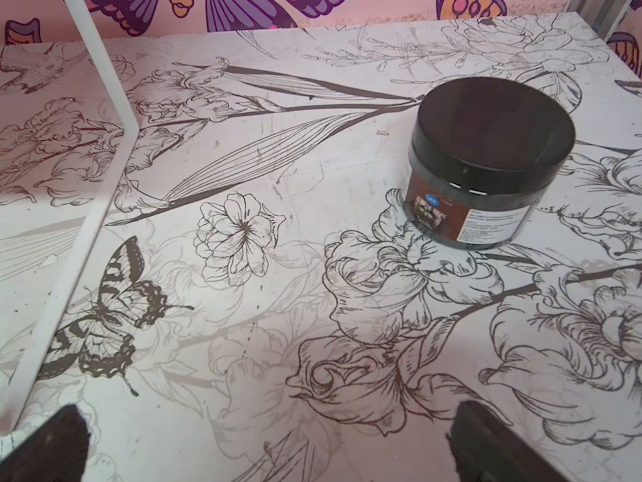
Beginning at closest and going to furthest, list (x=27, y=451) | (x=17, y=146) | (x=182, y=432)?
(x=27, y=451), (x=182, y=432), (x=17, y=146)

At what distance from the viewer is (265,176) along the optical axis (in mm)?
258

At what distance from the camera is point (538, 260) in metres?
0.230

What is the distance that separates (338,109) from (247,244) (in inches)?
5.43

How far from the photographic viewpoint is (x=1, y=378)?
174mm

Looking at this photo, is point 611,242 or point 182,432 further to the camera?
point 611,242

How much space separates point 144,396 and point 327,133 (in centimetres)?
20.1

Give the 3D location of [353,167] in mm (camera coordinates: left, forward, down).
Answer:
(-21, 266, -48)

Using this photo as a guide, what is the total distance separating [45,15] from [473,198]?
1.533ft

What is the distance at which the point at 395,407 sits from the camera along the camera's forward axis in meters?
0.181

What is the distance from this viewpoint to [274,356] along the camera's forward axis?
0.190 m

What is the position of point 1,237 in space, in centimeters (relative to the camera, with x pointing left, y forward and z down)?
(20.7, 21.8, -0.2)

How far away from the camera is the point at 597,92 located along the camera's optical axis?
1.060 ft

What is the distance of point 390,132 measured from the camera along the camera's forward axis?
288mm

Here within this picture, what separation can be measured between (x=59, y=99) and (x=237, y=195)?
0.206m

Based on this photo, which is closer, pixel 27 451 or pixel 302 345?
pixel 27 451

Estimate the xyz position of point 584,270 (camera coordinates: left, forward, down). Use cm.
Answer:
(-13.9, 22.8, 1.3)

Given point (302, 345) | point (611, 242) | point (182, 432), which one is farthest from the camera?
point (611, 242)

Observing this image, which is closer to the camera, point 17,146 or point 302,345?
point 302,345

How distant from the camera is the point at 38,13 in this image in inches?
14.32

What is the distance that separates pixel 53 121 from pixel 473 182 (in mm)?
318

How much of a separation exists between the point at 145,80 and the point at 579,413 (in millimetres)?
366

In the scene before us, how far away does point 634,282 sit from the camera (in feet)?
0.740
